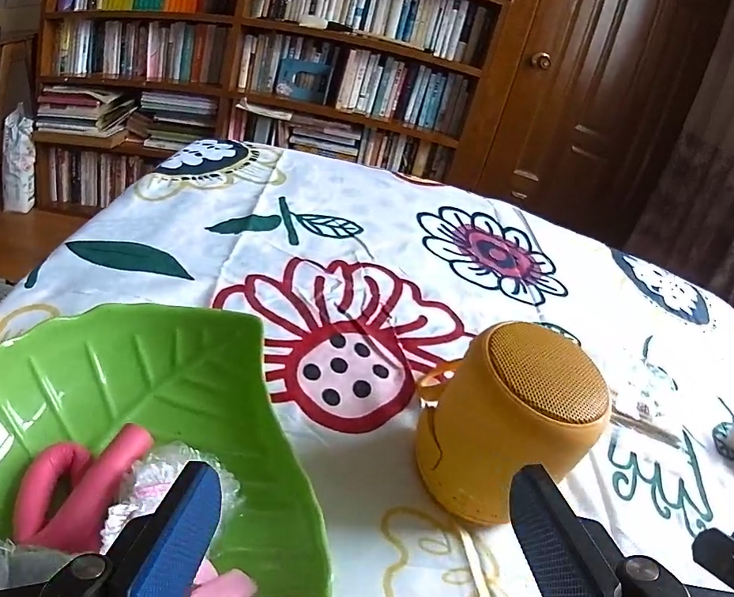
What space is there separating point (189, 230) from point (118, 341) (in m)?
0.164

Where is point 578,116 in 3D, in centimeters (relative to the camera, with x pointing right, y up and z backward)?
(80.0, 70.5, -164.1)

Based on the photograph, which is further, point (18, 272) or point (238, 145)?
point (18, 272)

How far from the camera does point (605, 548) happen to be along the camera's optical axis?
2.85 inches

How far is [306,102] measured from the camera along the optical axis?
1.510 metres

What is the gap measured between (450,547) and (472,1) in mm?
1584

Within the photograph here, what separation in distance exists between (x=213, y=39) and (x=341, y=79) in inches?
18.29

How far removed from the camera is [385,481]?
8.83 inches

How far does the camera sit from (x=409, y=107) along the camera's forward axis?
60.33 inches

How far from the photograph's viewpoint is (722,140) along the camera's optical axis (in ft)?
4.170

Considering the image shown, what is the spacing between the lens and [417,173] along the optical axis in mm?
1648

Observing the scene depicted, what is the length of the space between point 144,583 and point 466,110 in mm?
1594

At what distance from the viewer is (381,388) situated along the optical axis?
27.4 centimetres

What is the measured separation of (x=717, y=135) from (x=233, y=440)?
70.22 inches

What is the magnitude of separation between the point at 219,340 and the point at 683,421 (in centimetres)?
34.6

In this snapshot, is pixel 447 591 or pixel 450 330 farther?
pixel 450 330

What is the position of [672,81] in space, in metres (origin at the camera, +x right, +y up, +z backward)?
(1.199, 0.883, -1.509)

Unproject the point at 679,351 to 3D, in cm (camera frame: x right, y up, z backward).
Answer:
(30.9, -4.6, -40.8)

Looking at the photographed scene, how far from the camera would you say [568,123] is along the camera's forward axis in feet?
5.445

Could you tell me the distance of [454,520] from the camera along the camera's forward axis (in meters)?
0.213

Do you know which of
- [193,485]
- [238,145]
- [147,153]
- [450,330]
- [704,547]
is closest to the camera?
[193,485]

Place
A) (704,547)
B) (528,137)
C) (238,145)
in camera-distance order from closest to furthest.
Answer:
1. (704,547)
2. (238,145)
3. (528,137)

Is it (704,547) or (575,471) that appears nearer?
(704,547)
